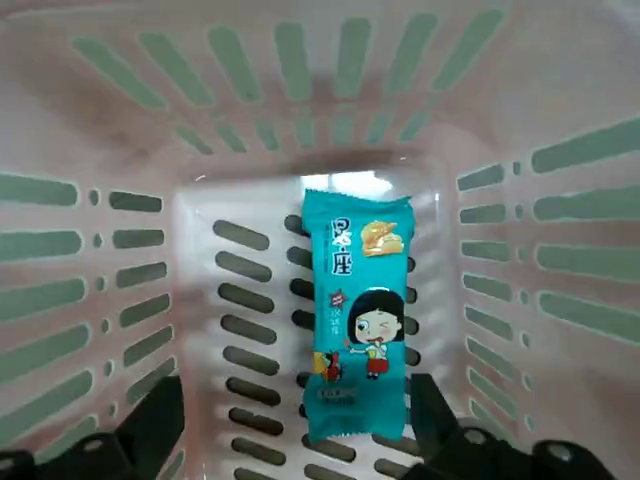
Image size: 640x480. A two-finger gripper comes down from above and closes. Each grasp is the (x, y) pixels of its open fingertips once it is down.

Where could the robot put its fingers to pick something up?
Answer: [[294, 311], [413, 310]]

